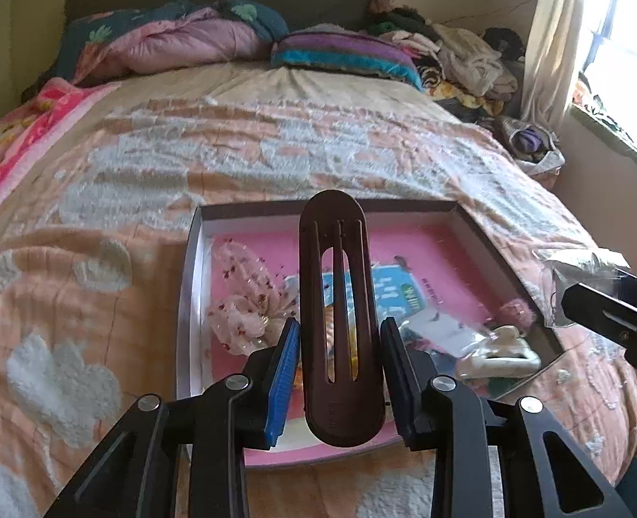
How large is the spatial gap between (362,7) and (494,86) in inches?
37.99

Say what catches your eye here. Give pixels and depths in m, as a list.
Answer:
- dark brown oval hair clip (339, 315): 0.119 m
- blue card (399, 289): 0.265 m
- pink-lined box (440, 248): 0.318 m
- folded duvet (180, 40): 0.803 m

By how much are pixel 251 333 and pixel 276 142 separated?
0.360 m

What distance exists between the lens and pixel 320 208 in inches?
5.38

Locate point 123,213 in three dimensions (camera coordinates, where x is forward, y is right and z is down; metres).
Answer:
(0.294, -0.232, -0.053)

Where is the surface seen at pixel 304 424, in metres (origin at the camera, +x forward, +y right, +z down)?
(0.175, -0.011, 0.109)

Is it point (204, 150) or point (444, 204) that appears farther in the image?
point (204, 150)

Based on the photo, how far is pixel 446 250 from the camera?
1.040 ft

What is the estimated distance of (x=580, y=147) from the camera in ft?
3.637

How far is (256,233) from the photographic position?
0.292 metres

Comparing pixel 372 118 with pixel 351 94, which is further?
pixel 351 94

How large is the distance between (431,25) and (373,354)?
2.111 metres

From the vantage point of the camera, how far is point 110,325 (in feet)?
0.654

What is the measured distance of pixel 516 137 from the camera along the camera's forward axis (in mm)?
1181

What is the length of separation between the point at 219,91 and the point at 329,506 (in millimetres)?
836

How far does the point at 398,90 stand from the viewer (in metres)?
0.896

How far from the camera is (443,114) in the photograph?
76.2 cm
